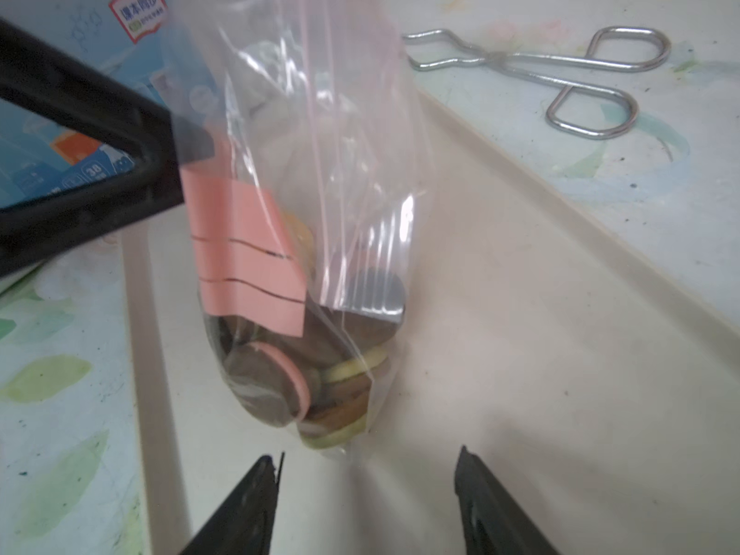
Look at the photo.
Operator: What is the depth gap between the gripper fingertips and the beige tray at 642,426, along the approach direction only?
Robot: About 1.8cm along the axis.
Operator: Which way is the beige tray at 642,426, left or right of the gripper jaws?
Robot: Right, I think.
